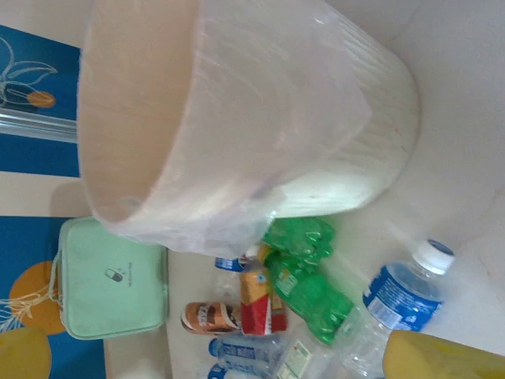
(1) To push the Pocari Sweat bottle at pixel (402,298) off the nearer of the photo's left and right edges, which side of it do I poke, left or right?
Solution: left
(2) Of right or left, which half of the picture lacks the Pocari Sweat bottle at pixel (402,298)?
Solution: left
